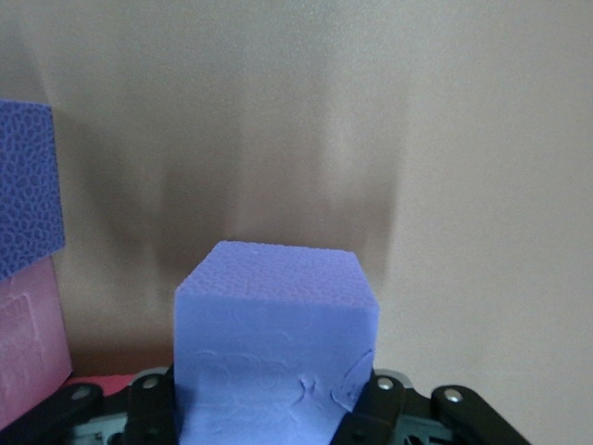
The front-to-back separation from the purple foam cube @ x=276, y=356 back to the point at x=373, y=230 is 6 cm.
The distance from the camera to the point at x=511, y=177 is 16 cm.
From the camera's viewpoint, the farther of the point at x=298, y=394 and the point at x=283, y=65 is the point at x=283, y=65.
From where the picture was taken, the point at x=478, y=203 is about 16 cm away.
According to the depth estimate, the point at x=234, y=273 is 12 cm from the camera.
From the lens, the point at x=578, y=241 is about 17 cm away.
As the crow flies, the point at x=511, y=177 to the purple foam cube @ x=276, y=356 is 13 cm.
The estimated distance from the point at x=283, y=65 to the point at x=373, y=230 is 8 cm.
